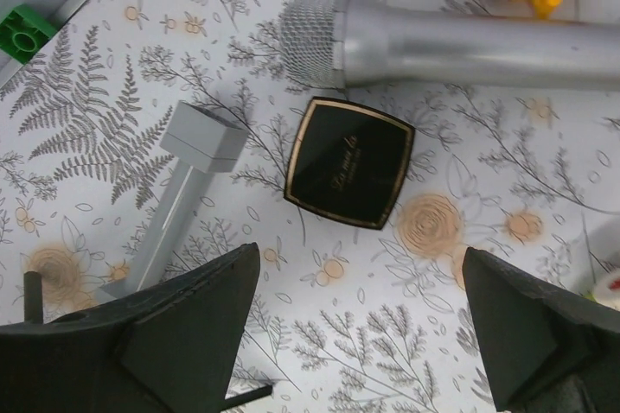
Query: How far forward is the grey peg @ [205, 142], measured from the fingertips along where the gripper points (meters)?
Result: 0.079 m
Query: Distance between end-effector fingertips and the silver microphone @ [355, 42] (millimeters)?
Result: 103 mm
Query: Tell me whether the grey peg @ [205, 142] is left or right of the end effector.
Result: left
